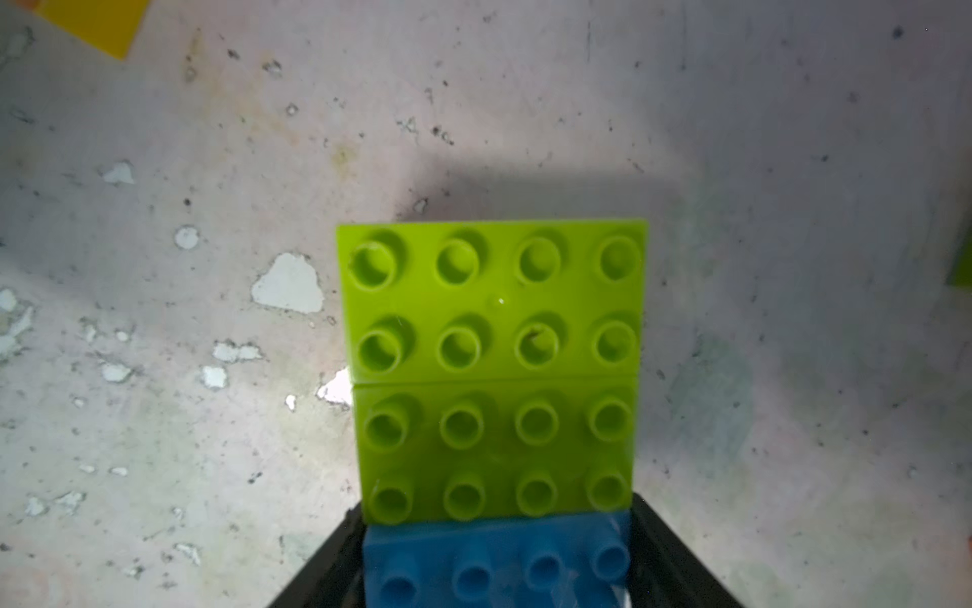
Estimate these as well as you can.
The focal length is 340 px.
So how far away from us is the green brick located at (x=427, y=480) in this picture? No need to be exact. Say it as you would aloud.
eight centimetres
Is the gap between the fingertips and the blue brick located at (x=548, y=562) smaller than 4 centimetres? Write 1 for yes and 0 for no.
1
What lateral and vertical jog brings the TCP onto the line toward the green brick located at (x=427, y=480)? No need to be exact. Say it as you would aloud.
left by one centimetre / up by two centimetres
